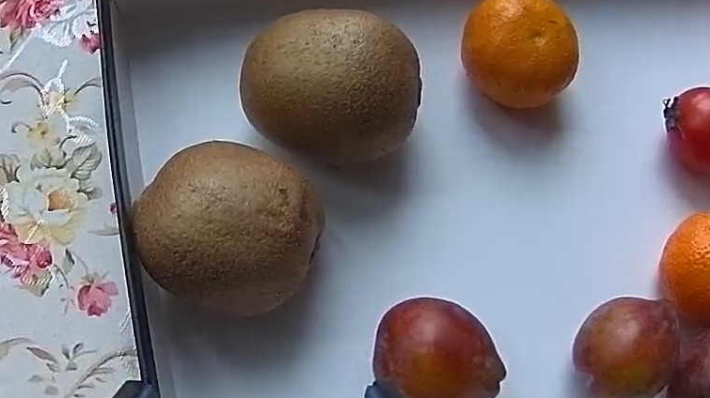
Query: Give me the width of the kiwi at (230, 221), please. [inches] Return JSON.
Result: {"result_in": 2.0}
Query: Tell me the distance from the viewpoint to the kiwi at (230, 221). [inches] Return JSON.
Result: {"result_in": 7.2}
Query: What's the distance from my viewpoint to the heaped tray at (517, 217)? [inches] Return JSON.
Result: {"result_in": 9.1}
